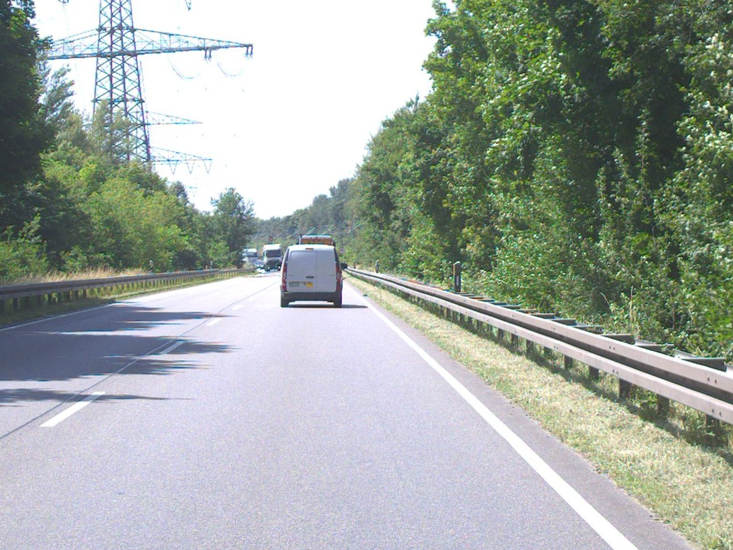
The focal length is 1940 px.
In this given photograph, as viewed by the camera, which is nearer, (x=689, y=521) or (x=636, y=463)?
(x=689, y=521)

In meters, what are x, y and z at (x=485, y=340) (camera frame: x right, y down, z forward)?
(1.87, 1.02, 30.44)

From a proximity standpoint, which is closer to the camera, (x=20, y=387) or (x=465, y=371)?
(x=20, y=387)

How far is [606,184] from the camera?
4078 centimetres

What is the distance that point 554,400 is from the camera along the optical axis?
61.9 ft

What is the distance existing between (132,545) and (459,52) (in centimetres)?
4934

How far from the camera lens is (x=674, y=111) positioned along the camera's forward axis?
33.4 meters

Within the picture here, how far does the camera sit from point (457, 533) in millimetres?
10494

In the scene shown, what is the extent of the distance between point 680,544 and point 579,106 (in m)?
25.5

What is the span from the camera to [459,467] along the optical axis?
13697 millimetres

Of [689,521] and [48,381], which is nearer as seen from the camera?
[689,521]

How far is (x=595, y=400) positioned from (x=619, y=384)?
0.52m

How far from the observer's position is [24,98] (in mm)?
45807

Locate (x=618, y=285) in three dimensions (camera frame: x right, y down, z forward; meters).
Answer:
(4.89, 0.21, 37.82)

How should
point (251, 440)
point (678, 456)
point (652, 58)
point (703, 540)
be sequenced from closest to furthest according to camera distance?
point (703, 540) < point (678, 456) < point (251, 440) < point (652, 58)

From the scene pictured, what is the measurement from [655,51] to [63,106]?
26.8 m

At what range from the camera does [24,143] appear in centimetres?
4662

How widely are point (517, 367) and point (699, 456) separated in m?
10.6

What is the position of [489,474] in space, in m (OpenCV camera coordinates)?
(0.84, 1.35, 13.24)

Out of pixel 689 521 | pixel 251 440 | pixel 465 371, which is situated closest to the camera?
pixel 689 521

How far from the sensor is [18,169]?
154 feet

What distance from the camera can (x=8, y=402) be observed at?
19208 millimetres

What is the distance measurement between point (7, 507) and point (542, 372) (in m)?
12.2
